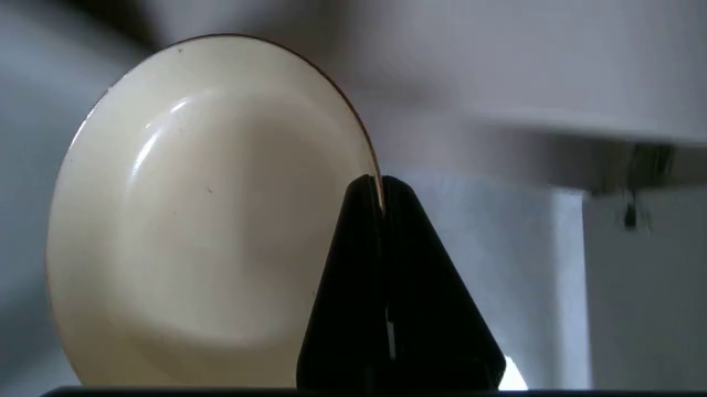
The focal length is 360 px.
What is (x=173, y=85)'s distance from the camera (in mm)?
166

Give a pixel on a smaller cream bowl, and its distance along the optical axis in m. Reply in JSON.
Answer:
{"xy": [210, 210], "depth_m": 0.176}

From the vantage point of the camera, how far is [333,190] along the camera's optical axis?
0.160m

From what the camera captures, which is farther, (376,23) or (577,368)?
(577,368)

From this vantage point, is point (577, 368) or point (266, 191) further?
point (577, 368)

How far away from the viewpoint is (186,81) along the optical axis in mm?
165

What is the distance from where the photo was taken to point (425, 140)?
50.5cm

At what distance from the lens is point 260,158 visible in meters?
0.171

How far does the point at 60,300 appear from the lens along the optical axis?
0.148 m

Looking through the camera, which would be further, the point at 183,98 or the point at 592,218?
the point at 592,218

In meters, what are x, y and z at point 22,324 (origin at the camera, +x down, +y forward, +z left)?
(0.210, 0.586, 0.541)

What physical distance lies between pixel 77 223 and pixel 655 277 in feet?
1.457

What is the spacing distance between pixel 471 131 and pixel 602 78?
275 mm

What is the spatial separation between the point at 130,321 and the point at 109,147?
0.081 metres

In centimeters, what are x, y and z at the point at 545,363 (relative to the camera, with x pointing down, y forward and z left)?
(26.8, 57.9, -30.5)

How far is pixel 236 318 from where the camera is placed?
168 millimetres

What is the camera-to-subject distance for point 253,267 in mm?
172
